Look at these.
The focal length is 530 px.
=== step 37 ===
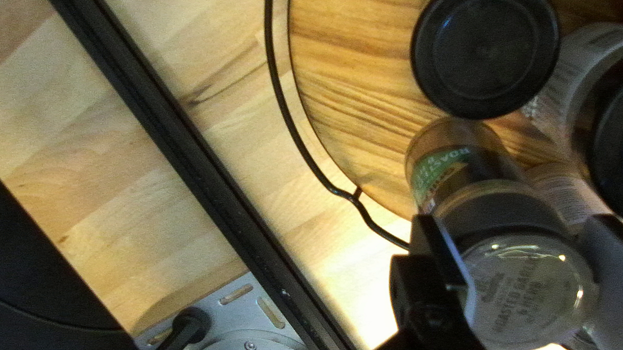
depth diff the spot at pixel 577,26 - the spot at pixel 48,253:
-49.3 centimeters
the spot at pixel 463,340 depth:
10.6 centimeters
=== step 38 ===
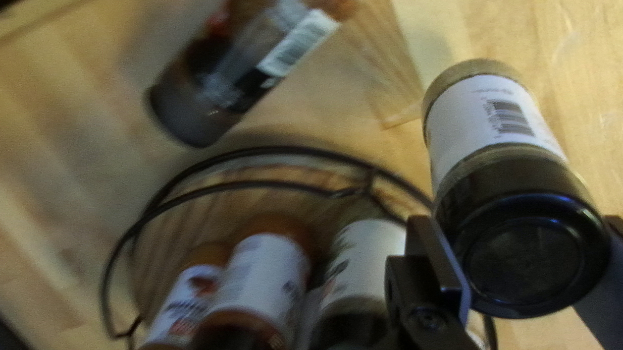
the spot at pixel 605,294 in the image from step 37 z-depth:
14.1 centimeters
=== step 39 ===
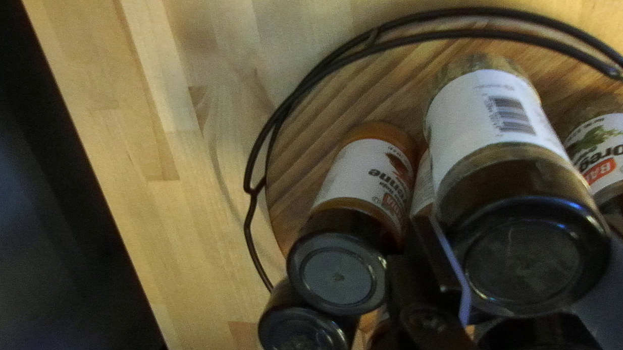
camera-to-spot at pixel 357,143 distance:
26.9 centimeters
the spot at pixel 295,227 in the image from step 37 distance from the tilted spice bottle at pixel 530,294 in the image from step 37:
21.8 centimeters
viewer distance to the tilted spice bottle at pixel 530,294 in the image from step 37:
14.0 centimeters
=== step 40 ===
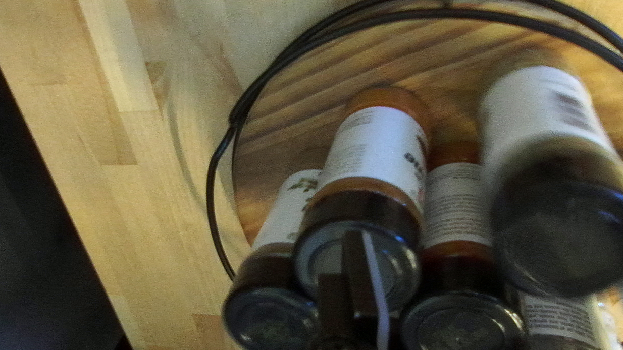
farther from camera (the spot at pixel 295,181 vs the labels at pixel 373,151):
the spot at pixel 295,181
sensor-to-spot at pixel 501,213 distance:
16.7 centimeters
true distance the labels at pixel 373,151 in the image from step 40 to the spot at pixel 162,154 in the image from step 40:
17.6 centimeters
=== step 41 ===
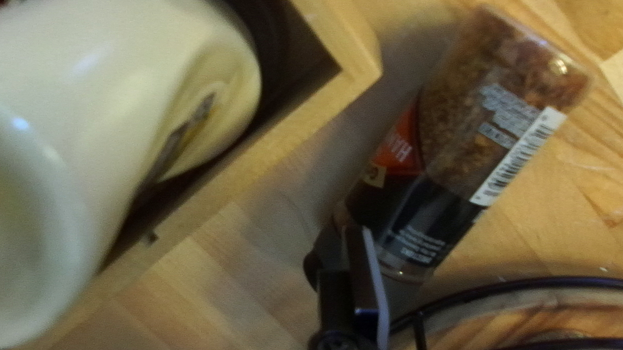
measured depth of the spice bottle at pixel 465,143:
16.6 centimeters
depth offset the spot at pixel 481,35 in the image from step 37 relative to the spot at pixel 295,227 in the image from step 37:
-18.0 centimeters
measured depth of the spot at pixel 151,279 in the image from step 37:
38.4 centimeters
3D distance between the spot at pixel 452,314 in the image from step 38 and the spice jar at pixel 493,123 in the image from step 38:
8.5 centimeters
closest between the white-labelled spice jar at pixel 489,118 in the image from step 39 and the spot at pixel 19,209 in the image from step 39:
the white-labelled spice jar at pixel 489,118 in the image from step 39
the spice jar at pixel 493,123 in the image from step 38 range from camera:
18.1 centimeters
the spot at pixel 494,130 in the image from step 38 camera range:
17.5 centimeters
